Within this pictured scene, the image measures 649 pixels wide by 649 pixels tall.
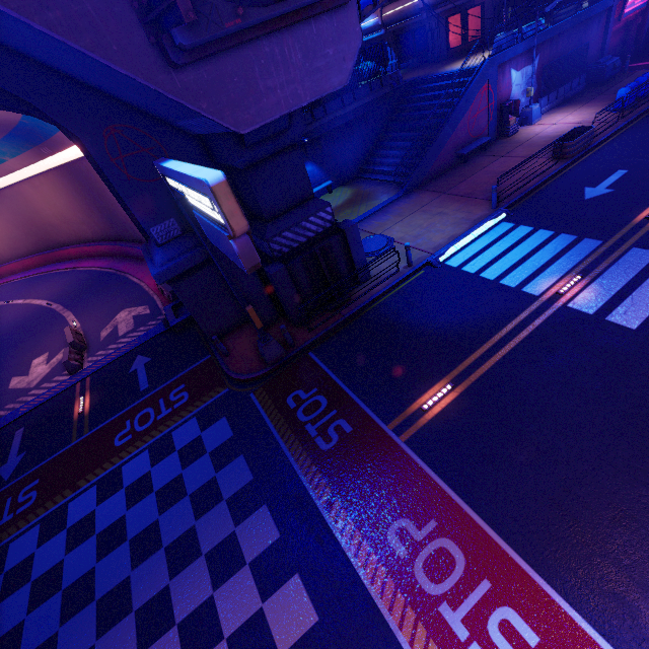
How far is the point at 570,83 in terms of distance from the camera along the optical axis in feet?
75.8

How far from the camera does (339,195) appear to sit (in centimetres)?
2308

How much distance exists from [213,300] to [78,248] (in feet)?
90.3

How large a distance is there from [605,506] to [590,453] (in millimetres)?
1087

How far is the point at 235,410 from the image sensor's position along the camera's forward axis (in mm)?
11297

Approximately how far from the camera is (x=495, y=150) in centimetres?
2064

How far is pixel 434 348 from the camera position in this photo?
10.6 metres

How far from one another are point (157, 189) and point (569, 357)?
550 inches

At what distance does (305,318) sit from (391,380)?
4.74m

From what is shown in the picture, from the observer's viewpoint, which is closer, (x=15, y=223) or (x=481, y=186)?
(x=481, y=186)

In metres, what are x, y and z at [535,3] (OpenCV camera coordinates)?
(17.17, -26.07, 26.36)

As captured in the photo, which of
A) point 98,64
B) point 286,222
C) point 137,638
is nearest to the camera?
point 98,64

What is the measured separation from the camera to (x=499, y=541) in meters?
6.50

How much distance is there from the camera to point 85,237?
3105 centimetres

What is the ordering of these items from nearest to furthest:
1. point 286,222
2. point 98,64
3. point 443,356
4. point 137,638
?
point 98,64
point 137,638
point 443,356
point 286,222

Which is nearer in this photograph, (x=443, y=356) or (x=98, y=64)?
(x=98, y=64)

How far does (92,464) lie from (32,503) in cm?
207

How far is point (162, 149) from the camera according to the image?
1093cm

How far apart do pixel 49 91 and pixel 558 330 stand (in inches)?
634

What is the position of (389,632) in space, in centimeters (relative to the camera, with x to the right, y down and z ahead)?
(121, 570, 601)

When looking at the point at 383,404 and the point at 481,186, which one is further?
the point at 481,186

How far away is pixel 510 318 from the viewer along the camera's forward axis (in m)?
10.5

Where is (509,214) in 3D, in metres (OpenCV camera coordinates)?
(8.56, -5.09, 15.02)
